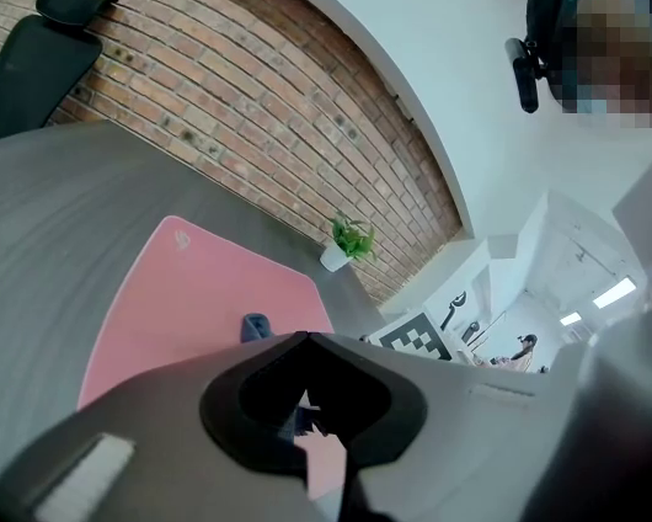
How far away does the cloth seen at x=255, y=326 sit from the point where this was shot?
A: 25.0 centimetres
B: 54.1 centimetres
C: 11.6 centimetres
D: 5.3 centimetres
Answer: A: 25.0 centimetres
How far away does the brick wall seen at x=218, y=83 sit from the point where this was shot?
A: 35.7 centimetres
B: 65.8 centimetres
C: 19.4 centimetres
D: 10.6 centimetres
Answer: A: 35.7 centimetres
How far away does the spot at x=321, y=238 sit from the point where this was shot?
A: 85.0 centimetres
B: 195.1 centimetres
C: 128.7 centimetres
Answer: A: 85.0 centimetres
How far away does the spot at x=266, y=79 sit from the point where this was shot?
A: 20.9 centimetres
B: 10.9 centimetres
C: 40.1 centimetres
Answer: C: 40.1 centimetres
How far away does the spot at x=431, y=175 sit from the point where this was shot?
A: 84.0 centimetres
B: 149.2 centimetres
C: 47.3 centimetres
D: 264.9 centimetres
Answer: A: 84.0 centimetres
How far away does the spot at x=379, y=302 sit from the point where this was shot?
A: 282.2 centimetres
B: 140.2 centimetres
C: 568.1 centimetres
Answer: B: 140.2 centimetres
Say how far the cloth seen at x=255, y=326 is from the spot at x=236, y=230.
A: 20.3 centimetres
B: 28.7 centimetres
Answer: B: 28.7 centimetres
Tell me the distance between the camera and the spot at x=380, y=324.
A: 42.1 centimetres
B: 26.1 centimetres
C: 67.9 centimetres
Answer: C: 67.9 centimetres
